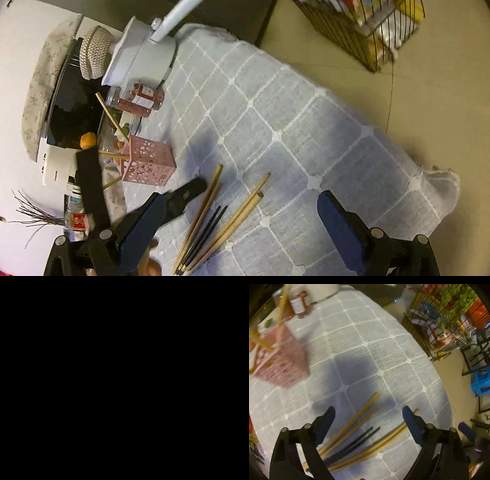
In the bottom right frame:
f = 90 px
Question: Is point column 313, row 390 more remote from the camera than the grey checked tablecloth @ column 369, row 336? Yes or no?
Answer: no

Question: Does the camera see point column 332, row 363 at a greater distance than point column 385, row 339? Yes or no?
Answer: no

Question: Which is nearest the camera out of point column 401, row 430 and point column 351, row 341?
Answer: I'd say point column 401, row 430.

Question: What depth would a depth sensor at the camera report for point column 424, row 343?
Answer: I'd estimate 36.2 centimetres.

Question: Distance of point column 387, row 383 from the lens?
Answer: That's 16.9 centimetres.

